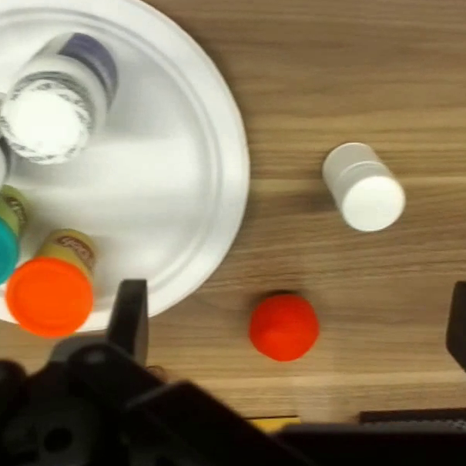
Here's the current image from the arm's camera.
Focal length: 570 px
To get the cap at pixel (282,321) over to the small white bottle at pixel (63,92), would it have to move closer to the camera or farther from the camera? closer
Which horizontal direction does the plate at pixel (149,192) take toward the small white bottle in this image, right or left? left
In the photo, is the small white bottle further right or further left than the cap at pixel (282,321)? left
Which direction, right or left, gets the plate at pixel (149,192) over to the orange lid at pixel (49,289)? left
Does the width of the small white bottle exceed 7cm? No
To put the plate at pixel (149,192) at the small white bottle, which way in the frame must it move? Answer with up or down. up
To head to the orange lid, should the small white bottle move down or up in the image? down
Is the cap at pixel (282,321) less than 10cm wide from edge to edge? Yes
